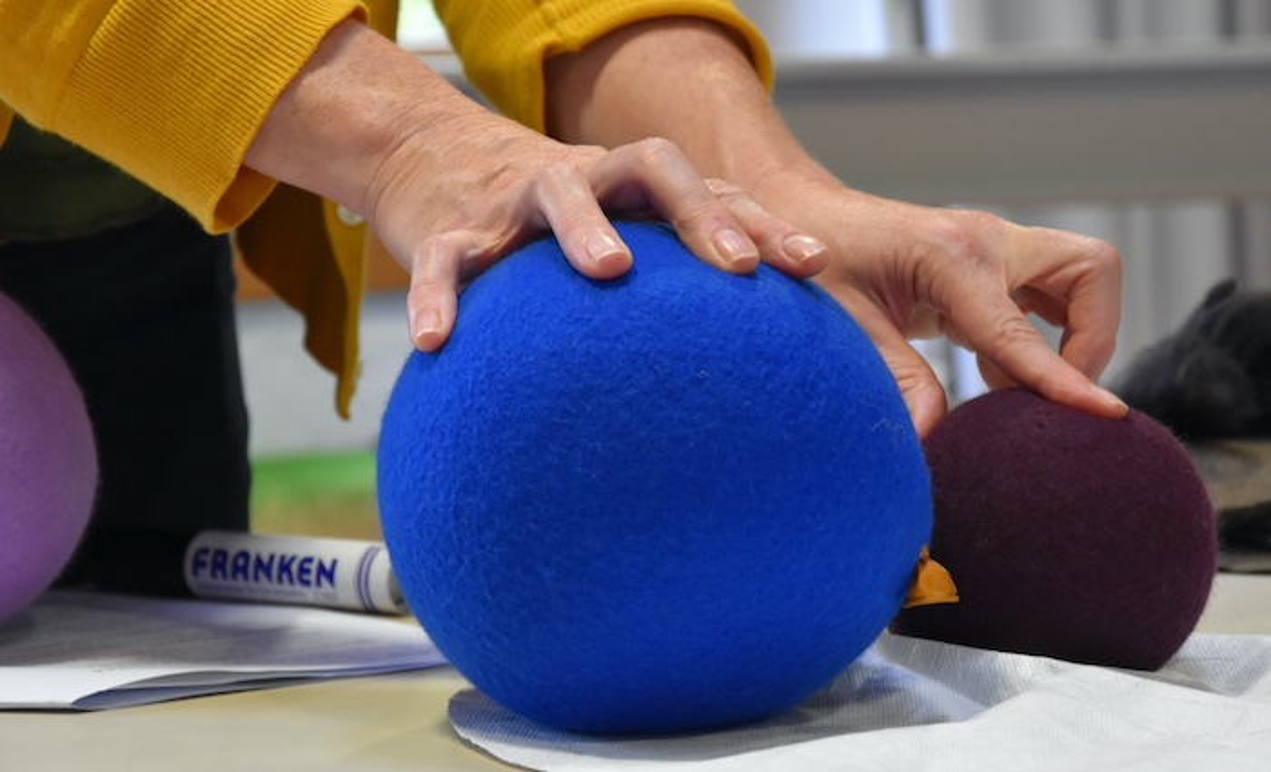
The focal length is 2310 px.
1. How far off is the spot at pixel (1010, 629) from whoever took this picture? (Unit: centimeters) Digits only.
84.0
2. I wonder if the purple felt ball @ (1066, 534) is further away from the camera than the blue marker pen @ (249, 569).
No
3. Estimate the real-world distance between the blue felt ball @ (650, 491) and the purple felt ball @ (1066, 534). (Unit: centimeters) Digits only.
16.9
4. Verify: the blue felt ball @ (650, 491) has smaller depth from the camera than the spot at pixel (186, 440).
Yes
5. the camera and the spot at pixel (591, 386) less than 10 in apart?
No
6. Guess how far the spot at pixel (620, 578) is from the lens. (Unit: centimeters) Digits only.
74.6
